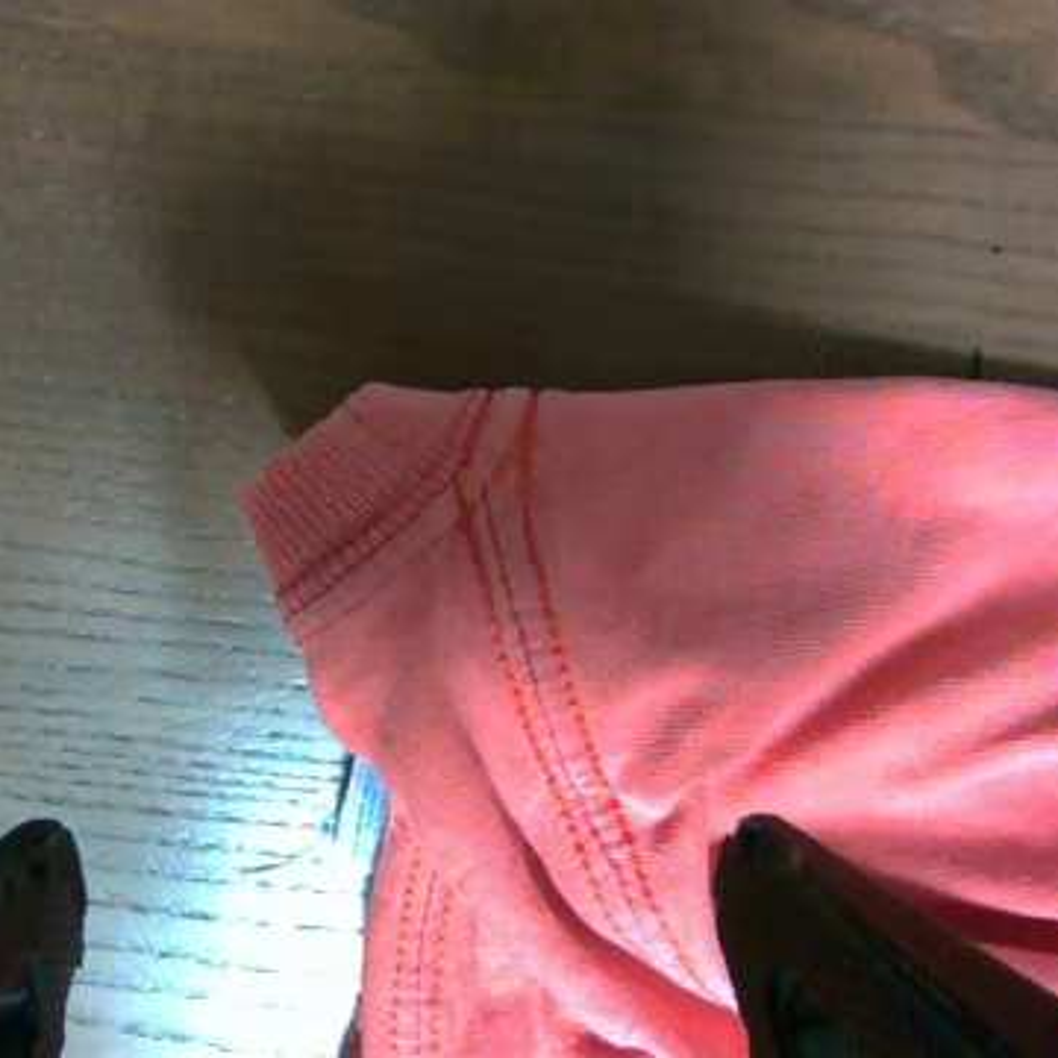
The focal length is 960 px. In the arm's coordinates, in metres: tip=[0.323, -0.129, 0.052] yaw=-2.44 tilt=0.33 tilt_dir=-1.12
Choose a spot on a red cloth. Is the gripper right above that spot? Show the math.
Red cloth: pixel (921, 615)
Spot straight below the gripper: (373, 735)
Error right in the image ≈ 0.085 m
Error up in the image ≈ 0.015 m
Image right, in the arm's axes = (cos(yaw), sin(yaw)) = (cos(-2.44), sin(-2.44)) = (-0.764, -0.645)
Image up, in the arm's axes = (-sin(yaw), cos(yaw)) = (0.645, -0.764)
Move = error right · image right + error up · image up = 0.085 · (-0.764, -0.645) + 0.015 · (0.645, -0.764) = (-0.055, -0.066) m
Goal = tip + move = (0.323, -0.129) + (-0.055, -0.066) = (0.268, -0.195) m
Distance to move = √((-0.055)² + (-0.066)²) = 0.086 m
Lined up (within 0.02 m)? 0.086 ≥ 0.02, so no
